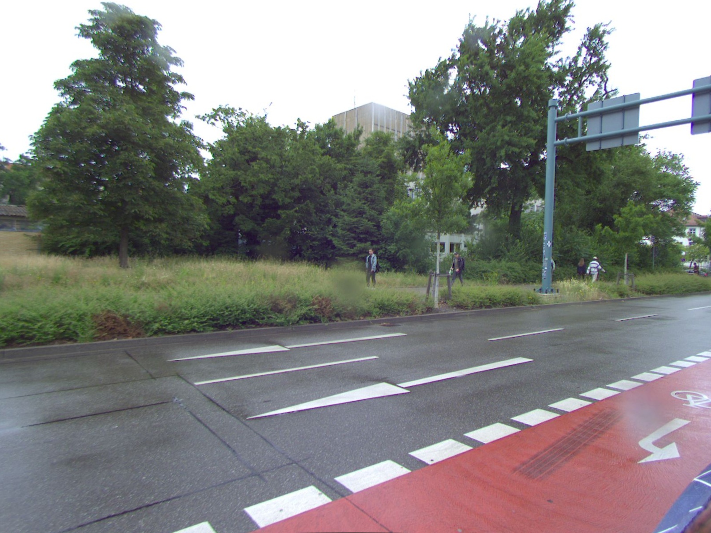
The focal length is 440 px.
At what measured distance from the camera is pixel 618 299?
19.5 metres

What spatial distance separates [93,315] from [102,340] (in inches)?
18.1

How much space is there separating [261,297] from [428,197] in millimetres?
6253

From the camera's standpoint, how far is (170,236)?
769 inches

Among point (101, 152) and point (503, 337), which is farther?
point (101, 152)

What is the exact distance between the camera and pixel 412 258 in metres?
23.8

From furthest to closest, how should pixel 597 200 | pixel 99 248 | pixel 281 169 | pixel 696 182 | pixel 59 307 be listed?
pixel 696 182
pixel 597 200
pixel 281 169
pixel 99 248
pixel 59 307

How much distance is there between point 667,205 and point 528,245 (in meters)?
28.2

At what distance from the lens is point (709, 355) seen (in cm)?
748

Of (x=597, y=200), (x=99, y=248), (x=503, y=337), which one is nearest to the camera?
(x=503, y=337)

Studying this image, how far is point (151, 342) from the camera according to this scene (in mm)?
7963

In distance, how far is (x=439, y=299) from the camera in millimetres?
14671

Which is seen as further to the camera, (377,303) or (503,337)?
(377,303)

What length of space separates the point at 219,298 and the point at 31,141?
13.3 m

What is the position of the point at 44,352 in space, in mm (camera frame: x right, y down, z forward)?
(-4954, 1307, 7011)

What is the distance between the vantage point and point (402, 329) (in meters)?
10.1

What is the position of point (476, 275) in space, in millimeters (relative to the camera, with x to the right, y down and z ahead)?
(6981, 473, 25473)

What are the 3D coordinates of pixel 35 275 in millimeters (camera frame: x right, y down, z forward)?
(-9558, 261, 13144)

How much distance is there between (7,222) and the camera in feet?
78.1

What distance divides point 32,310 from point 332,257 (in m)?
21.9

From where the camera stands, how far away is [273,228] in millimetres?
26340

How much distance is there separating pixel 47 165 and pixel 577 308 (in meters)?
20.4

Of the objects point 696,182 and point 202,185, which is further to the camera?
point 696,182
